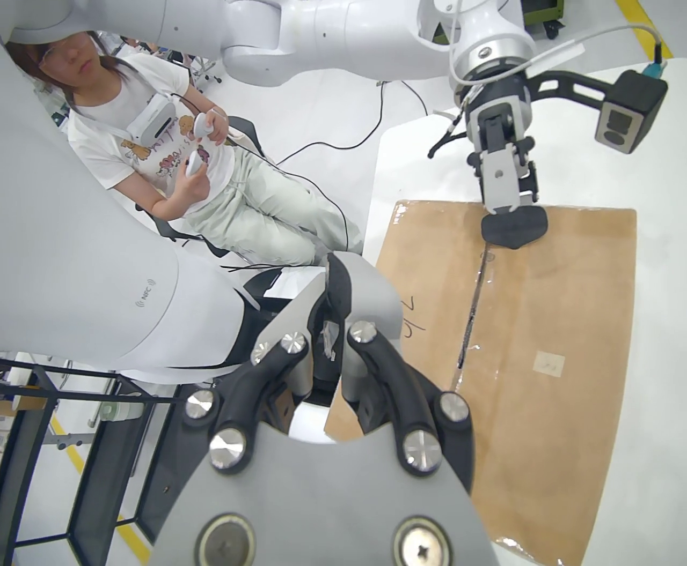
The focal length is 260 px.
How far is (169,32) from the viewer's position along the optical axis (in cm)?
30.5

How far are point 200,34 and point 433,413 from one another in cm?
48.3

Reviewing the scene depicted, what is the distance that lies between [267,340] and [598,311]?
271 millimetres

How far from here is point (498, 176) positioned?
177 millimetres

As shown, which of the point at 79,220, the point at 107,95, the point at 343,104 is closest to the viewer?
the point at 79,220

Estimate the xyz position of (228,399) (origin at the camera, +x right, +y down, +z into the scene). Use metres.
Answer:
(-0.028, 0.034, 0.067)

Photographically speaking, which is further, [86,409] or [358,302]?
[86,409]

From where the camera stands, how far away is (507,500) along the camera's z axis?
7.08 inches

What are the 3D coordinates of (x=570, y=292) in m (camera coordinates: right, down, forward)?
(0.210, 0.019, 0.214)

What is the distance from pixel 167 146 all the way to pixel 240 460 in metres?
0.96

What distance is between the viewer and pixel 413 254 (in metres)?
0.31

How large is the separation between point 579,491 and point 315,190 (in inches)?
39.62

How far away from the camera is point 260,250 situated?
0.95m

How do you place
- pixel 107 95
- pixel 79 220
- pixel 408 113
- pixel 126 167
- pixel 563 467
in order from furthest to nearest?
pixel 408 113 → pixel 126 167 → pixel 107 95 → pixel 79 220 → pixel 563 467

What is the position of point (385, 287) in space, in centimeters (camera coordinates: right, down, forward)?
(2.0, 0.6, 10.1)

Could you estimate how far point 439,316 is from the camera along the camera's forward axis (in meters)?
0.27

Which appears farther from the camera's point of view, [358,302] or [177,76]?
[177,76]

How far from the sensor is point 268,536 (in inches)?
1.75

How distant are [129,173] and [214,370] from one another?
66.5 cm

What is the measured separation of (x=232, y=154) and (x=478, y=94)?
0.90 metres

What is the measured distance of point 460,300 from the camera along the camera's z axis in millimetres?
262

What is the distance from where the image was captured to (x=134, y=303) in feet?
1.05

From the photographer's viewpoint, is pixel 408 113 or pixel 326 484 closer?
pixel 326 484
